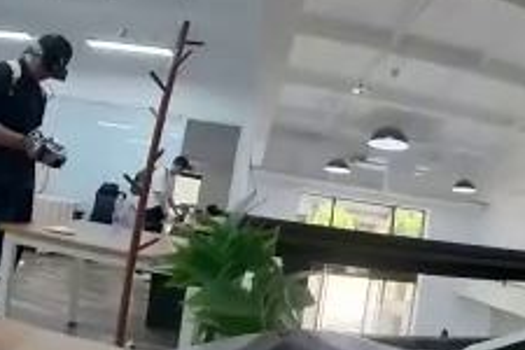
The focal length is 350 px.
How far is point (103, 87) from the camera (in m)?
5.439
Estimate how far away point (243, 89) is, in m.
5.716
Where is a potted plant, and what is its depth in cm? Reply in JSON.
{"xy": [225, 264], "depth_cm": 40.9}
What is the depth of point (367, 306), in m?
6.307
